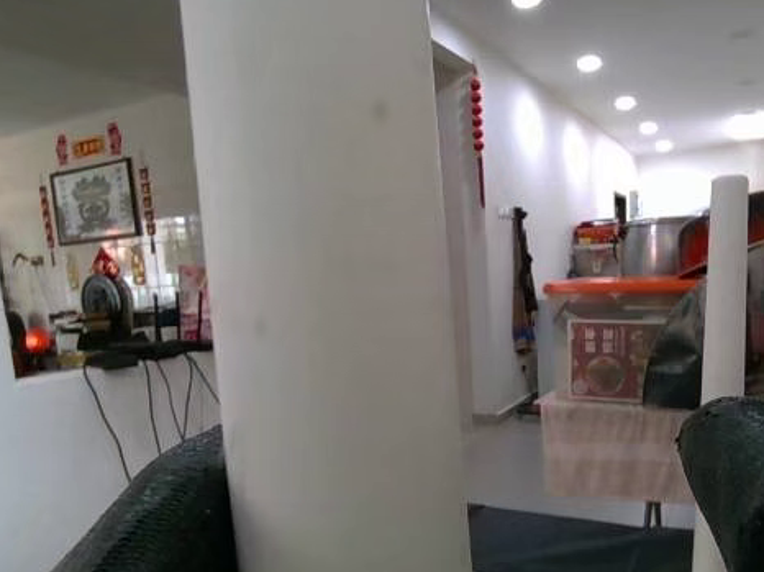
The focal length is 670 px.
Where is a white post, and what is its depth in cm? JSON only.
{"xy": [310, 66], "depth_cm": 6.8}
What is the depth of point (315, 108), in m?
0.068
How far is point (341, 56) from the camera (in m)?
0.068
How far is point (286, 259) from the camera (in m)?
0.070
